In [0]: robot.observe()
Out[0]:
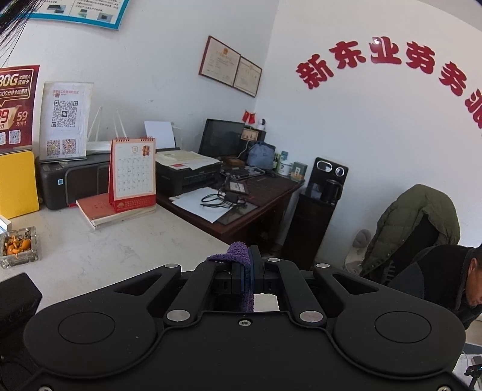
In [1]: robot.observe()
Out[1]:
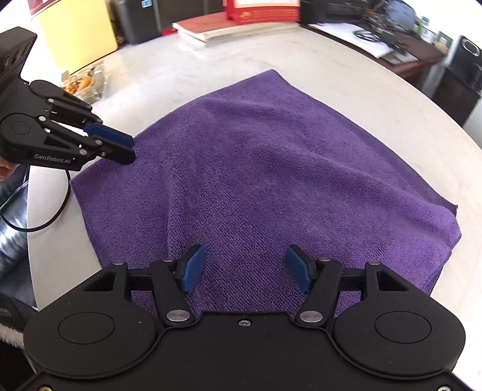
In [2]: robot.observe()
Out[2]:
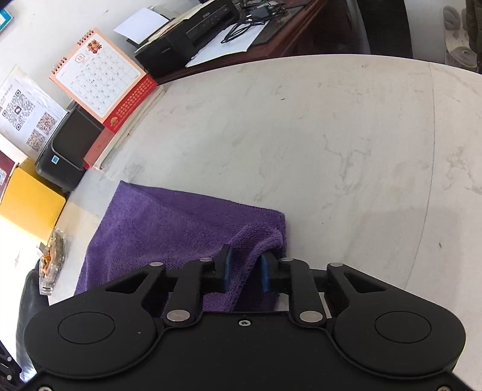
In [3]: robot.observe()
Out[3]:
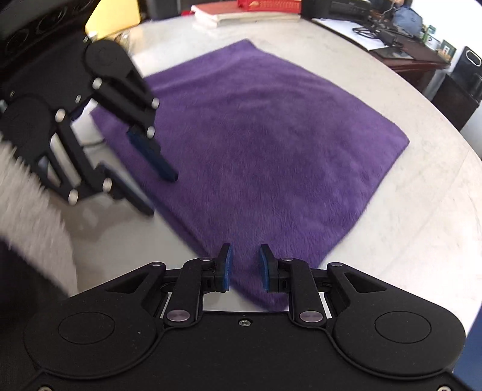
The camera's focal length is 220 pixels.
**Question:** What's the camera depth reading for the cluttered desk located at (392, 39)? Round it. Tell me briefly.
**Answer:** Looks like 2 ft.

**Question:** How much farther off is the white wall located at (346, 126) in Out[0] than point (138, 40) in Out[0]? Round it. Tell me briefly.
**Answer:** The white wall located at (346, 126) in Out[0] is farther by 3 ft.

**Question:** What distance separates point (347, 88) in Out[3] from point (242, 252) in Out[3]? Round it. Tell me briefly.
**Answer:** roughly 1 ft

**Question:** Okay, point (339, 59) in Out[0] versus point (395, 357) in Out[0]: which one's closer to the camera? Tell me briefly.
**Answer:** Going with point (395, 357) in Out[0].

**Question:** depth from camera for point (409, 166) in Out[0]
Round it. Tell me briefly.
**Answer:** I'd say 5 ft.

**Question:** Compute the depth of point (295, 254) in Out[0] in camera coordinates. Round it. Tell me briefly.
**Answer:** It's about 6 ft away.

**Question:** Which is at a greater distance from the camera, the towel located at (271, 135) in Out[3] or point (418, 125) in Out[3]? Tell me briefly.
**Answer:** Point (418, 125) in Out[3] is the more distant one.

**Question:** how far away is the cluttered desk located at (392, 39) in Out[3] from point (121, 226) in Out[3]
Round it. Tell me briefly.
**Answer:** Roughly 3 ft in a straight line.

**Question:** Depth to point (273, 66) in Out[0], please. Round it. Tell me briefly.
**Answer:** Approximately 6 ft.

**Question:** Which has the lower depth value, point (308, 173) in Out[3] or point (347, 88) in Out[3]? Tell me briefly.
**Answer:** Pretty sure it's point (308, 173) in Out[3].

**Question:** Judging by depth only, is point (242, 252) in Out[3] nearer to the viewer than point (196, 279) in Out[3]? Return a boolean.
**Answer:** false

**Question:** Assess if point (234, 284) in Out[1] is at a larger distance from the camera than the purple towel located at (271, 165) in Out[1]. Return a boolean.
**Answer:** false

